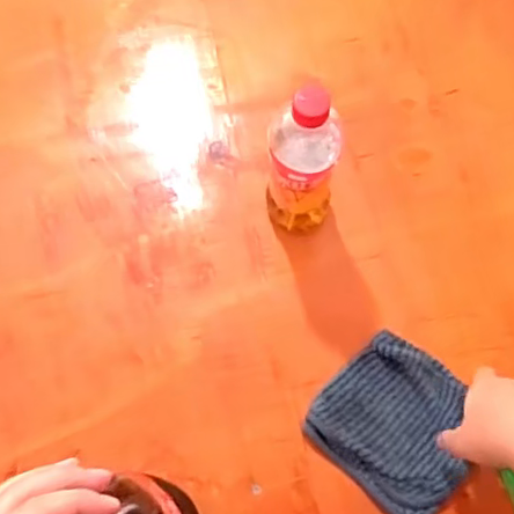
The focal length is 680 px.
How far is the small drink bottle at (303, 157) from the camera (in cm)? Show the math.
Opposite edges: (307, 82), (301, 230)
Physical size ≈ 13.7 cm
Apparent size = √((307 - 301)² + (230 - 82)²) = 148 px
Depth = focal length · physical size / apparent size = 680 · 13.7 / 148 = 62.9 cm
